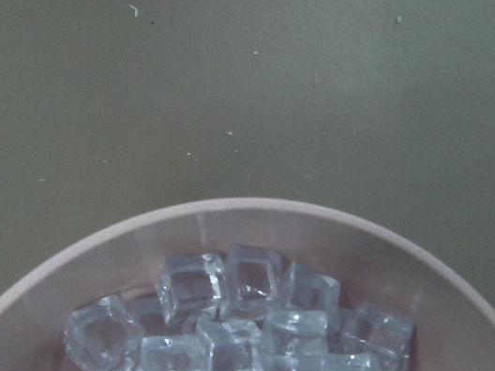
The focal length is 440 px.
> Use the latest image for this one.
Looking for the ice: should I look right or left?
left
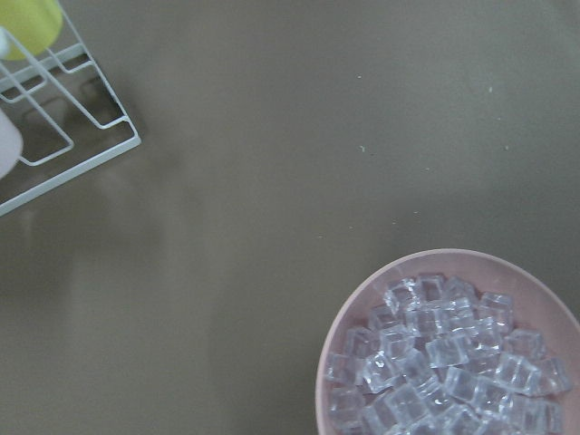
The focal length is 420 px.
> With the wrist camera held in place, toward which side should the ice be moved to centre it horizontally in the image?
left
